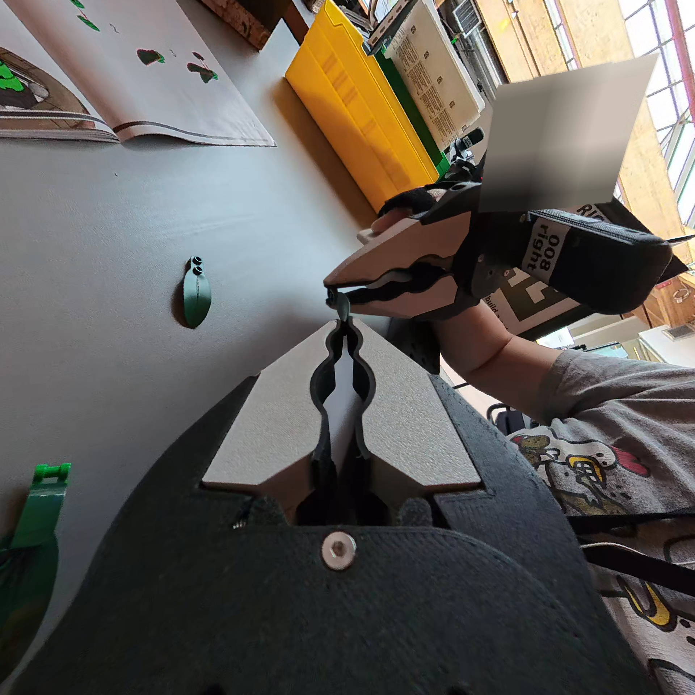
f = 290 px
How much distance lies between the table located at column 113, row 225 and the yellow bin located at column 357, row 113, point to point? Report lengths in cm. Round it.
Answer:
About 42 cm
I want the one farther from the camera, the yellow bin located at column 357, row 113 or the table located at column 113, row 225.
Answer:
The yellow bin
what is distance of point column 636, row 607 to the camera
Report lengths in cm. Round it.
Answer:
About 19 cm
